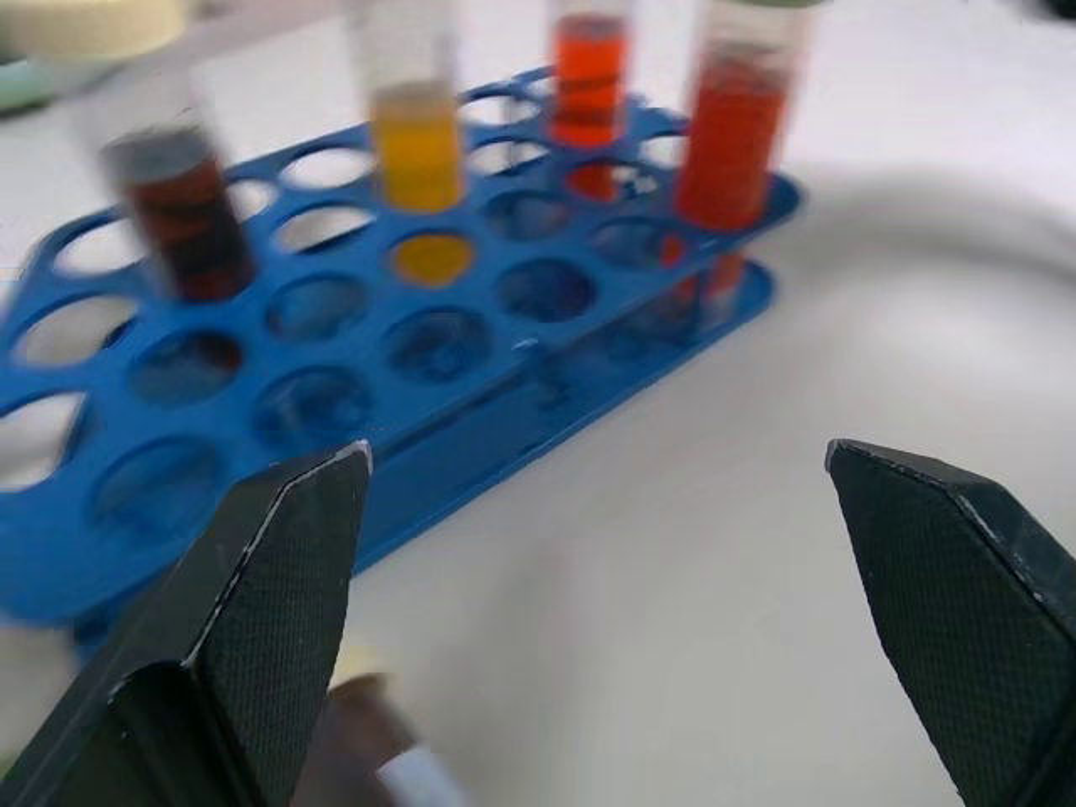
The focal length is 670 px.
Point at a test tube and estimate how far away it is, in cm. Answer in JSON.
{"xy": [752, 37], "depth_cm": 16.5}
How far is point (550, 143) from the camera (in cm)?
23.8
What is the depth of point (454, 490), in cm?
19.0
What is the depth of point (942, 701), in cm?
7.4
